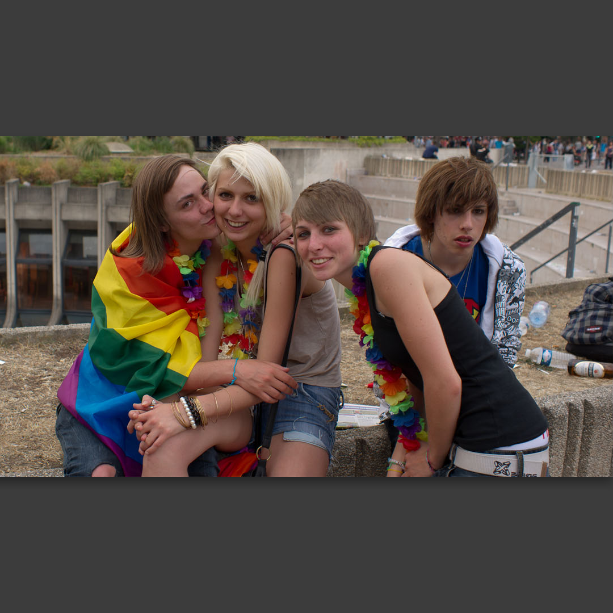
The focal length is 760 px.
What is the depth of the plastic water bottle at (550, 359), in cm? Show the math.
Opposite edges: (525, 350), (575, 359)
True span ≈ 38.1 cm
Span in pixels = √((575 - 525)² + (359 - 350)²) = 51 px
Depth = focal length × true span / span in pixels = 760 × 38.1 / 51 = 567.8 cm
